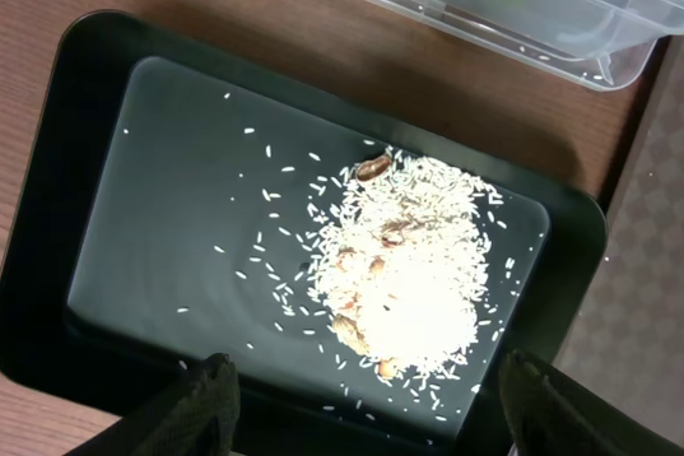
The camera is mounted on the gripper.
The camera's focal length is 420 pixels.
- what's the forward distance to the rice scraps seen at 401,284 from the fingertips along the tool axis
- The rice scraps seen at 401,284 lie ahead of the gripper tips, along the gripper axis, by 5 inches.
- what's the forward distance to the black tray seen at 45,189 from the fingertips along the tool axis
- The black tray seen at 45,189 lies ahead of the gripper tips, along the gripper axis, by 4 inches.
- With depth held fixed, what translation aligns the gripper with the black tray seen at 45,189?
- In the wrist camera view, aligning the jaws with the black tray seen at 45,189 takes a move of 6 inches to the left and 0 inches up.
- Looking down from my wrist, is the rice scraps seen at 401,284 off to my left?
- Nope.
